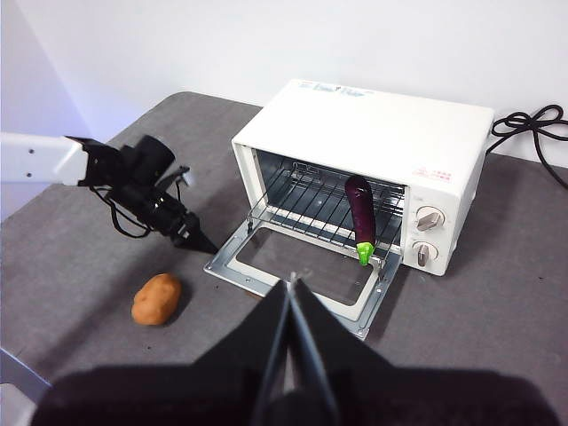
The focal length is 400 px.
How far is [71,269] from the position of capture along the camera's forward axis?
2.514 feet

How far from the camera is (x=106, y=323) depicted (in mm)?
674

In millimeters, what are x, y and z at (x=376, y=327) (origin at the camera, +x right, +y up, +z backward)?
(130, -177, -610)

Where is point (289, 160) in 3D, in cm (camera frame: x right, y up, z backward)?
(-0.3, 10.3, -79.7)

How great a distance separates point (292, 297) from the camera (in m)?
0.113

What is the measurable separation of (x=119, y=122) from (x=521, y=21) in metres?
1.326

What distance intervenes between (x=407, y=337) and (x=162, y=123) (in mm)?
835

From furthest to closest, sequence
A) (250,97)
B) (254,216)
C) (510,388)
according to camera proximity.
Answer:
(250,97) → (254,216) → (510,388)

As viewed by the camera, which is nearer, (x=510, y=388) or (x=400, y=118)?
(x=510, y=388)

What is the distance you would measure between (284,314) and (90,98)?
5.348 feet

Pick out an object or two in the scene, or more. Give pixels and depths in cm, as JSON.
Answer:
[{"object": "cream-white oven", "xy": [382, 124], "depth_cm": 62.7}, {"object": "dark purple eggplant", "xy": [360, 216], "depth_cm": 61.0}, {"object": "round orange-brown potato", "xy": [157, 299], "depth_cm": 63.4}]

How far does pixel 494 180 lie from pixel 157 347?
690 millimetres

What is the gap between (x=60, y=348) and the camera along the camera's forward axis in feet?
2.140

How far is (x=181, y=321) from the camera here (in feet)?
2.162

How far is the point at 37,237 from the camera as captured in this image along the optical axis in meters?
0.839

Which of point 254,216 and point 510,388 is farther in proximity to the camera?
point 254,216

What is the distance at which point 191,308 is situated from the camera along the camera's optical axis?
26.55 inches

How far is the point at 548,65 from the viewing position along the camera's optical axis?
69.1 cm
